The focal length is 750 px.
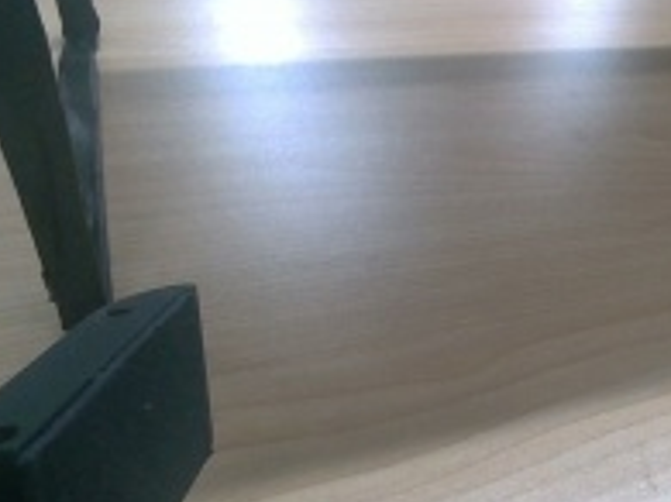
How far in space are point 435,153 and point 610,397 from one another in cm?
10.4

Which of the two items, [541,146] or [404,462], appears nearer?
[404,462]

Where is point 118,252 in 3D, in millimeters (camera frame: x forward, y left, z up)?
(193, 52, -1)

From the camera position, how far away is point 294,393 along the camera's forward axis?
15.8 centimetres

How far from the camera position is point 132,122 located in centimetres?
24.2

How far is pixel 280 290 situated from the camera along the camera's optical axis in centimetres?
18.3

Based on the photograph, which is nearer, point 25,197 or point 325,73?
point 25,197

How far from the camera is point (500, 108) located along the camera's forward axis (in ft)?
0.852

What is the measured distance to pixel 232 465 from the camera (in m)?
0.144

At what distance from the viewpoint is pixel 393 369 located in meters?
0.163

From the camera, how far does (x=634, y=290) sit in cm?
18.5

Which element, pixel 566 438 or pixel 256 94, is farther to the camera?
pixel 256 94

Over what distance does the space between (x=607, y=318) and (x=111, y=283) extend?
11.9cm

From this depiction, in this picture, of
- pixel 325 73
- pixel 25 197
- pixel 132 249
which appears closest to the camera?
pixel 25 197

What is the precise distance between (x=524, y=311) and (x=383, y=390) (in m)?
0.044

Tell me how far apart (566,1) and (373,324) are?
0.794 feet

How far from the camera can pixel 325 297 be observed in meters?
0.181

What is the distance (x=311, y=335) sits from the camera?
0.171 metres

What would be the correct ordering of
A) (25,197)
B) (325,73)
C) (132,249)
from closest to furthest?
(25,197) < (132,249) < (325,73)

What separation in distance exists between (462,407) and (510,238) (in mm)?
62

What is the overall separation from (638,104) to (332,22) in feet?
0.417

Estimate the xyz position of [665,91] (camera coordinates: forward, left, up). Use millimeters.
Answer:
(278, -129, 63)

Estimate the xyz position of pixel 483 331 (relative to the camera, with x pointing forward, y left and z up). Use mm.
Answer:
(173, -35, -19)
